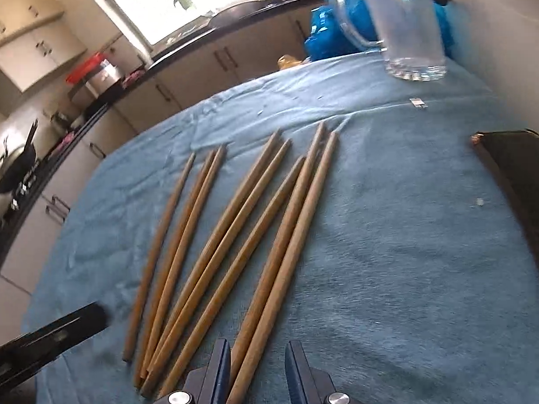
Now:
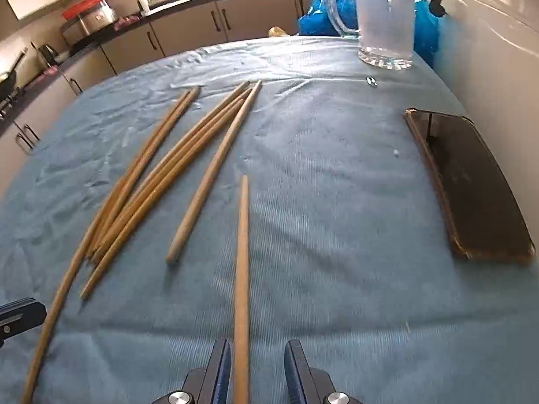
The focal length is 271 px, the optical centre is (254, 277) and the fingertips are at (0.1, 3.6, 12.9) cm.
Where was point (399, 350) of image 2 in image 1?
out of view
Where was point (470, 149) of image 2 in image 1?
out of view
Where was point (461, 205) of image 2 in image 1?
out of view
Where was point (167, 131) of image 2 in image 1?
[199, 210]
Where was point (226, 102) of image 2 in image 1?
[261, 165]
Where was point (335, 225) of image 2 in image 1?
[433, 331]
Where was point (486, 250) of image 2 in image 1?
out of view
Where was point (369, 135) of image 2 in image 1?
[442, 182]
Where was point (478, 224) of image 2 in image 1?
out of view
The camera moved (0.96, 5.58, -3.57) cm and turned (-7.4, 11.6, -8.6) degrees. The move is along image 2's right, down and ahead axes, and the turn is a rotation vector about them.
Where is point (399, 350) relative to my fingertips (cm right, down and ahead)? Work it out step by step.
Same point in image 1: out of view, so can't triangulate
Estimated depth ~ 12.4 cm
Right of the camera ~ 7.6 cm
Down from the camera ~ 3.9 cm
Offset = (right, down, depth) - fingertips = (7.6, 3.9, 12.4) - (0.1, 3.6, 12.9) = (7.5, 0.3, -0.5) cm
If I closed now, would that point be between the fingertips? no
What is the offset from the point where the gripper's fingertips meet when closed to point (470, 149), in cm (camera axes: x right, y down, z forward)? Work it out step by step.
Same point in image 1: out of view, so can't triangulate
Estimated depth ~ 15.8 cm
Right of the camera ~ 18.7 cm
Down from the camera ~ -11.1 cm
Offset = (right, down, depth) - fingertips = (18.7, -11.1, 15.8) - (0.1, 3.6, 12.9) = (18.6, -14.7, 2.9) cm
If I closed now, would that point be between the fingertips? no
